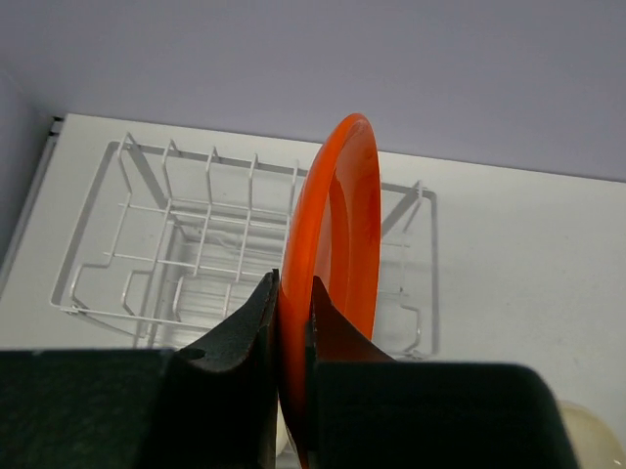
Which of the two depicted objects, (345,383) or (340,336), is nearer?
(345,383)

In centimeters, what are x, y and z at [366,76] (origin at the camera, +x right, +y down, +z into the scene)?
(7.3, -21.4, 50.9)

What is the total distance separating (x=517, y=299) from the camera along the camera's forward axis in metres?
0.60

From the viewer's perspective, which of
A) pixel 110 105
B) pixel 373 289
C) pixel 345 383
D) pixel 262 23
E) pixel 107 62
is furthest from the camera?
pixel 110 105

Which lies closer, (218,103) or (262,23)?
(262,23)

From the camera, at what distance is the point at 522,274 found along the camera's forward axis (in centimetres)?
61.6

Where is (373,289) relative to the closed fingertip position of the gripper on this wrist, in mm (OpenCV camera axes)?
(44, 15, 86)

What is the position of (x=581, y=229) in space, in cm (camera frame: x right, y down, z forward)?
(47.0, -1.4, 65.9)

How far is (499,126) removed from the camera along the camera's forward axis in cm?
58.5

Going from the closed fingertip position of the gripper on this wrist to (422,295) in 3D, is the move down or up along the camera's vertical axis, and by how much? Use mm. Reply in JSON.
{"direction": "down", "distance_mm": 72}

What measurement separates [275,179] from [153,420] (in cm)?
60.8

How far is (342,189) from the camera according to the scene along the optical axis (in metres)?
0.20

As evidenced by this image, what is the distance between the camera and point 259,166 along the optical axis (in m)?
0.63

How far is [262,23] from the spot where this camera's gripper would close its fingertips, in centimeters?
40.0

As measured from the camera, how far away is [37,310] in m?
0.52

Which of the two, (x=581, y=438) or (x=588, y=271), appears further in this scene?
(x=588, y=271)

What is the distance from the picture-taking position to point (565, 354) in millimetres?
576

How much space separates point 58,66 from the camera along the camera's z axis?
20.94 inches

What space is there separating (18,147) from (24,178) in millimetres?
49

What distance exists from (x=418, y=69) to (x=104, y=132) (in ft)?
1.63

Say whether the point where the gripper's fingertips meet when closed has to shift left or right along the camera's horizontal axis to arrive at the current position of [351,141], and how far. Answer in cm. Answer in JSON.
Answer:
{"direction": "right", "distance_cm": 2.4}

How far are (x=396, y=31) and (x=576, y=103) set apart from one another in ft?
0.95

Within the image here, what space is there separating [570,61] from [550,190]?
28.0cm

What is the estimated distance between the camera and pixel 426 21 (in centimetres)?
42.5

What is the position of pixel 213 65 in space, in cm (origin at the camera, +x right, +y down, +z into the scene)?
(-13.2, -23.0, 51.1)

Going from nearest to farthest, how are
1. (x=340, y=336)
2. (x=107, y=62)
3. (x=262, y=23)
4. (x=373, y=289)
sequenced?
(x=340, y=336)
(x=373, y=289)
(x=262, y=23)
(x=107, y=62)

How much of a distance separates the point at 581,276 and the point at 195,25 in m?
0.69
